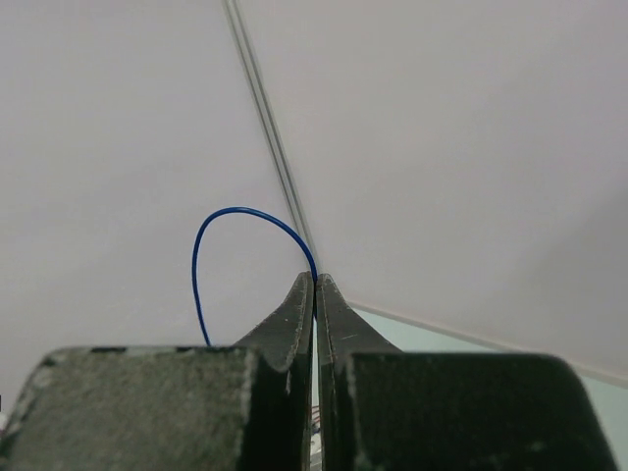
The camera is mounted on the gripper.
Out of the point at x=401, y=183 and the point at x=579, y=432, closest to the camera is the point at x=579, y=432.
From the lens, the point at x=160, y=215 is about 33.5 inches away.
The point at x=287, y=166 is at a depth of 41.7 inches.
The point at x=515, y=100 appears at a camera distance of 24.0 inches.
